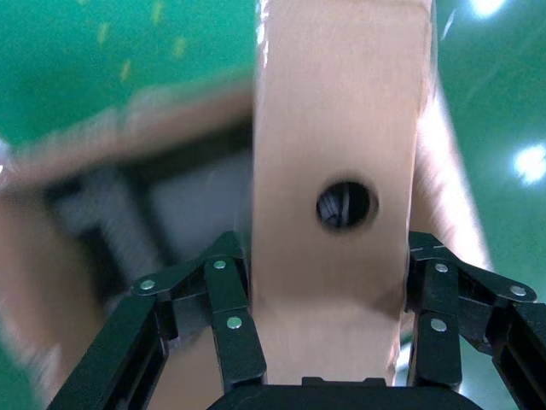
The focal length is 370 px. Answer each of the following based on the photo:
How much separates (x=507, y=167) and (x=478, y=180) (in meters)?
0.053

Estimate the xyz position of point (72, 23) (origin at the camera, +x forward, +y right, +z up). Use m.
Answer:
(0.509, -0.261, 0.237)

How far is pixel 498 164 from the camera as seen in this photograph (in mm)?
572

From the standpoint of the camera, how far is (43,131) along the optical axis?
52.2 centimetres

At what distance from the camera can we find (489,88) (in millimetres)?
555

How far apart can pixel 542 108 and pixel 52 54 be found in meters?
0.726

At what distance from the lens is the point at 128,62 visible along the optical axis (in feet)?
1.713

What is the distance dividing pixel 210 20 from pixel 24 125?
0.285 meters

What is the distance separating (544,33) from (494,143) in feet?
0.618

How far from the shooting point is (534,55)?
555 mm

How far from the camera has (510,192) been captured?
0.578 metres

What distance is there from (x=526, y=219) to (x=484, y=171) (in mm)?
114

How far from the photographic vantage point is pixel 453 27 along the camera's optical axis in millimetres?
541

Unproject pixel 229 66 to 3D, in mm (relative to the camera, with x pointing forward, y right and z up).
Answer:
(535, -61, 196)

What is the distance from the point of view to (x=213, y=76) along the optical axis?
1.755 feet

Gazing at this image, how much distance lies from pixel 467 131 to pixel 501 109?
0.065m

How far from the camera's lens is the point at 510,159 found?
1.875 feet

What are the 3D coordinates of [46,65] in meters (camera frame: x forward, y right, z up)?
(0.513, -0.296, 0.183)
